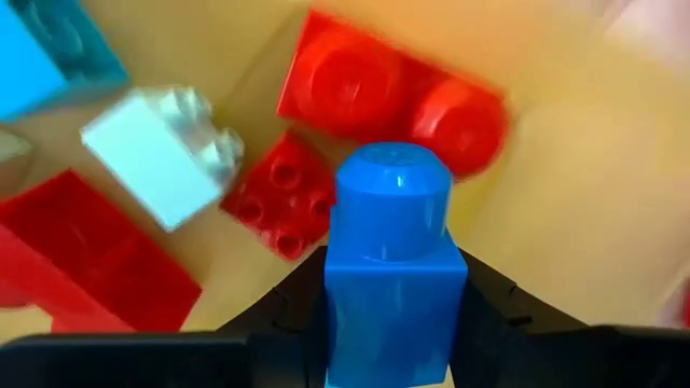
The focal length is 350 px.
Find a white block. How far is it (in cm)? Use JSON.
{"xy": [163, 152], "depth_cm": 8.8}
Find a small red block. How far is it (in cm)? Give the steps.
Position in the image: (283, 194)
Endpoints: (260, 234), (324, 161)
Size in the image = √((324 - 260)² + (234 - 161)²) = 97 px
Actual size ≈ 3.0 cm
Depth = focal length × actual size / size in the image = 350 × 3.0 / 97 = 10.8 cm
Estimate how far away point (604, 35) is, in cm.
12.0
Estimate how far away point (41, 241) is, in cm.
9.8
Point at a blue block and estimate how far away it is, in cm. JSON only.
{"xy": [394, 259], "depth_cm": 7.4}
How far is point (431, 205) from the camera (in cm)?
7.3
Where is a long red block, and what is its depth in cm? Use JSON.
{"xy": [394, 91], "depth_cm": 8.7}
